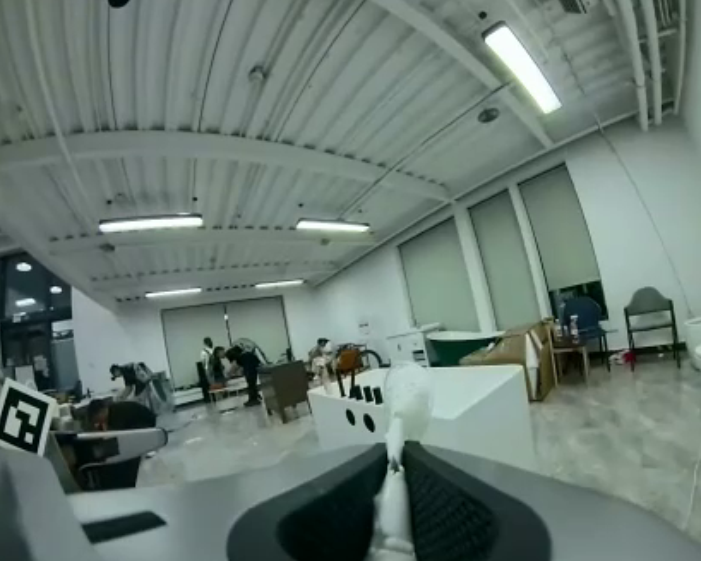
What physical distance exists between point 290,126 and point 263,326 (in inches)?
159.42

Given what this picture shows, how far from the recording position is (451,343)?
347.2 centimetres

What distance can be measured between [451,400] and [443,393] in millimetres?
136

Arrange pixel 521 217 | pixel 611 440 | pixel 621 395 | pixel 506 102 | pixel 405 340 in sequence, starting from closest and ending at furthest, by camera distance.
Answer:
pixel 611 440 < pixel 621 395 < pixel 506 102 < pixel 521 217 < pixel 405 340

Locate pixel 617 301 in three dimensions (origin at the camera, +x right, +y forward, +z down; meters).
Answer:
(3.160, 2.086, 0.134)

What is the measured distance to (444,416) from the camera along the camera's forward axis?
840 millimetres

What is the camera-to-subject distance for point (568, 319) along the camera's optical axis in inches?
93.51

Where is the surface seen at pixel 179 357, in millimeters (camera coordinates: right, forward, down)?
(-3651, 4935, 1489)

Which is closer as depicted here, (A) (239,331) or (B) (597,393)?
(B) (597,393)

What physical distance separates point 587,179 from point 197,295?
6948mm

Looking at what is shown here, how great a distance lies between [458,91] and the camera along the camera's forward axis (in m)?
2.119

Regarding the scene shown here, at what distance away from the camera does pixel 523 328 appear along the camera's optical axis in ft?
6.760

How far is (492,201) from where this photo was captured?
12.139 feet

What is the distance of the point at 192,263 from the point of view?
4915 mm

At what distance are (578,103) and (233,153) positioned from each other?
12.079 ft

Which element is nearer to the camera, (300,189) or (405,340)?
(300,189)

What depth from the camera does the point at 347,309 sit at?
577.4 cm

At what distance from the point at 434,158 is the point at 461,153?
380mm

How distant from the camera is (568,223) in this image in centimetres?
270.6

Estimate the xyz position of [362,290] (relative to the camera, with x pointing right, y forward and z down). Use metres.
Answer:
(0.257, 5.698, 0.222)

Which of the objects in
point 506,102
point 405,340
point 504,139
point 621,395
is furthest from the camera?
point 405,340

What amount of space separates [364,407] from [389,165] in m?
3.022

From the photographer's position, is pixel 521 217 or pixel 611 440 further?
pixel 521 217
